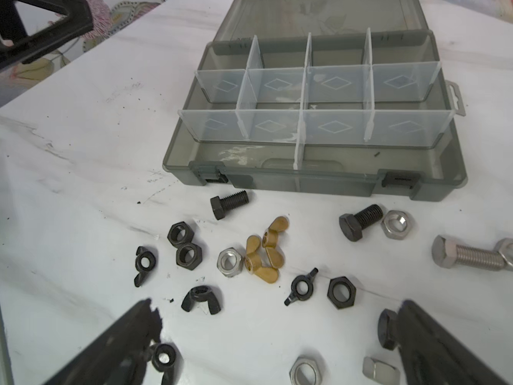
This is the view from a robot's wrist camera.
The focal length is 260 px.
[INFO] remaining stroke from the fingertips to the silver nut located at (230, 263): 0.136 metres
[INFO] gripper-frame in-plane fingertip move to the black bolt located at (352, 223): 0.078 metres right / 0.067 metres down
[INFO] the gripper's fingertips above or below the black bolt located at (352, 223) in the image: below
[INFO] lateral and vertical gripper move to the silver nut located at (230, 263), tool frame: 0.042 metres left / 0.117 metres down
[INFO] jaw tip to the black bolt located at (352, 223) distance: 0.168 metres
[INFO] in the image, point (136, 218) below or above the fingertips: above
